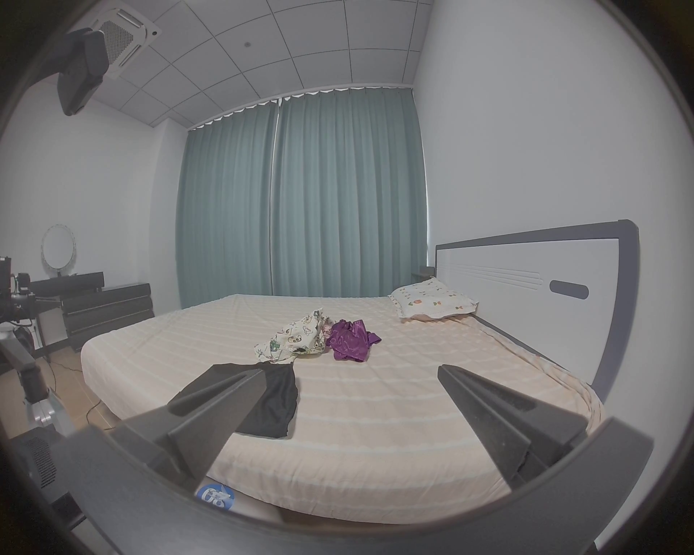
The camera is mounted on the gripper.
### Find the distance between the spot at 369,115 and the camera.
1.75m

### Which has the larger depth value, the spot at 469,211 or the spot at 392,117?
the spot at 392,117

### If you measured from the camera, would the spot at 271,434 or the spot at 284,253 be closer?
the spot at 271,434

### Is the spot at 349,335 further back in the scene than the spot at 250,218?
no

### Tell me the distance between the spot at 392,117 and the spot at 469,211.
1.63m

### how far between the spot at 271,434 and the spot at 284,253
1.88m

